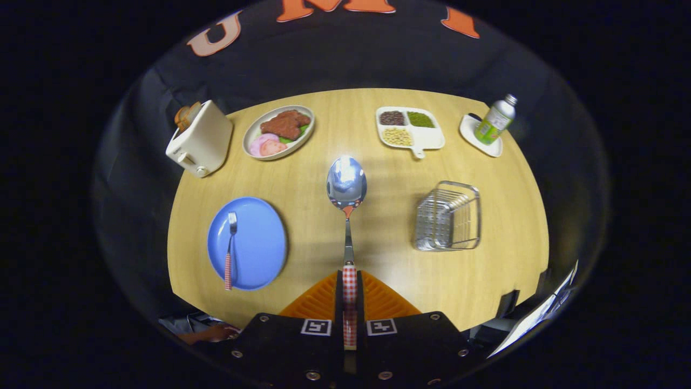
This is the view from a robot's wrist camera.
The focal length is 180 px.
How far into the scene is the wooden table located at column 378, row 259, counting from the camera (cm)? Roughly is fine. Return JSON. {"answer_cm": 29}
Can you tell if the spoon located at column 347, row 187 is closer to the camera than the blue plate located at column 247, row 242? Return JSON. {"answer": true}
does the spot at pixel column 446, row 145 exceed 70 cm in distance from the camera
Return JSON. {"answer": false}
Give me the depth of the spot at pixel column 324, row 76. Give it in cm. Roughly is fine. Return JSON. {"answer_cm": 48}
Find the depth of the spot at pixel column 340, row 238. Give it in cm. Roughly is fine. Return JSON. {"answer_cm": 31}
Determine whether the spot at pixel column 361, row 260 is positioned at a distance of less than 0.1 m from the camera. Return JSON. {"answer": false}
